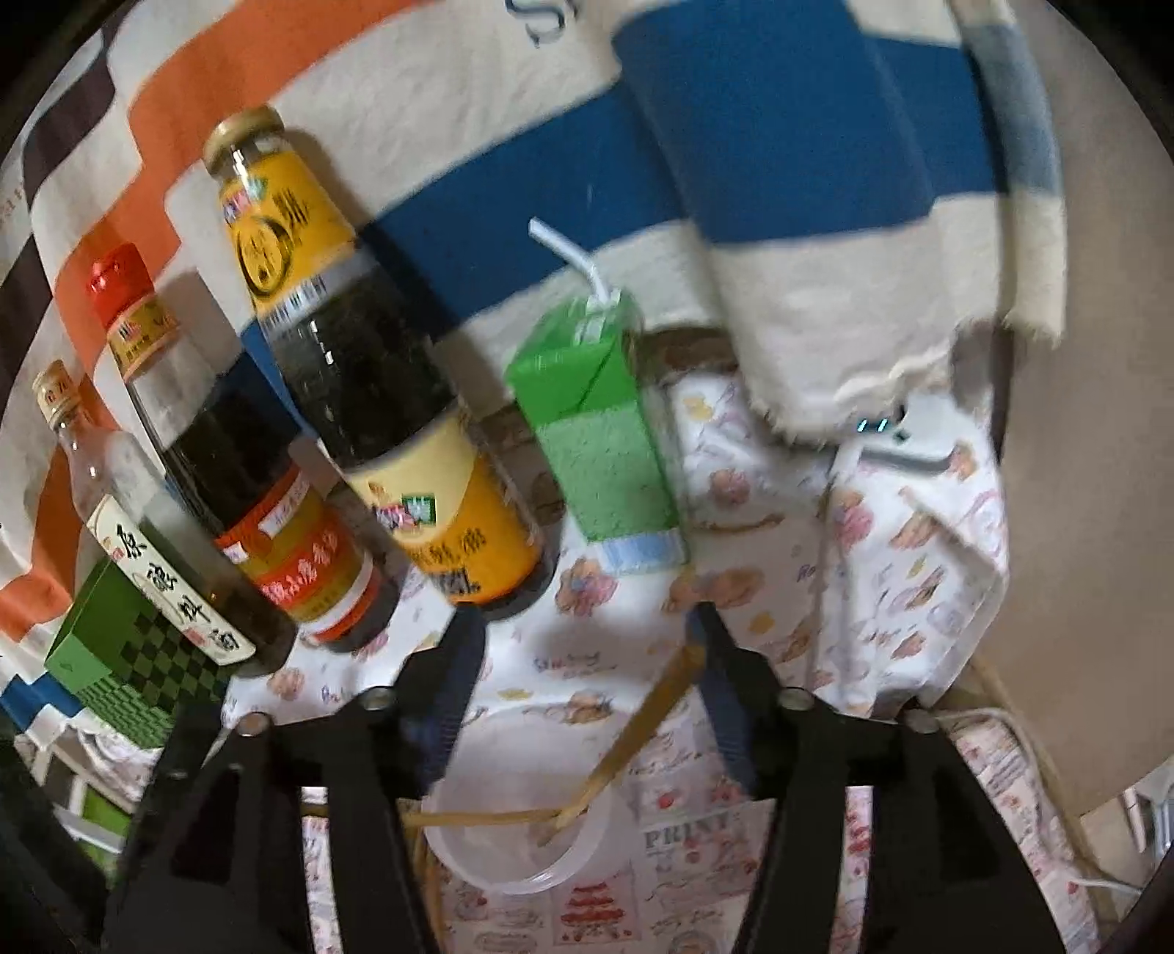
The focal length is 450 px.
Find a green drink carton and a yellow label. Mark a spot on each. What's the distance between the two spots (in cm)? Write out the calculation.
Green drink carton: at (601, 425), depth ≈ 15.2 cm
Yellow label: at (438, 494), depth ≈ 16.1 cm
Gap in the image plane ≈ 6.4 cm
Depth gap = 16.1 - 15.2 = 0.9 cm
Straight-line distance = sqrt(gap in the image plane^2 + depth gap^2) = sqrt(6.4^2 + 0.9^2) = 6.5 cm
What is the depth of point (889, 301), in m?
0.085
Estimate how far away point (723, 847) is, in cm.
19.6
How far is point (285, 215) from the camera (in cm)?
10.0
